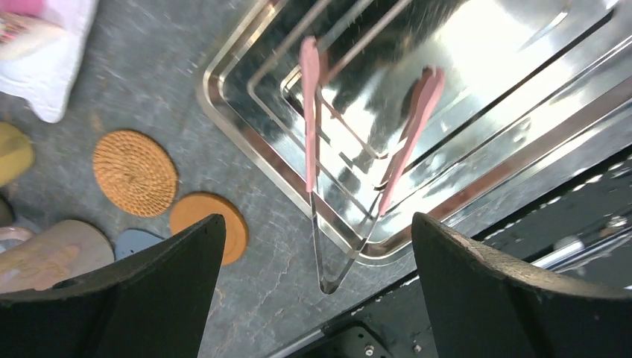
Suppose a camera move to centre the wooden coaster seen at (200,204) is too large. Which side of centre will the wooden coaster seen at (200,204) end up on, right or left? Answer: right
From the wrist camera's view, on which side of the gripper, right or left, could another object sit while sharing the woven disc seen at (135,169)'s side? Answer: left
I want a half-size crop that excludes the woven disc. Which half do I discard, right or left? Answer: left
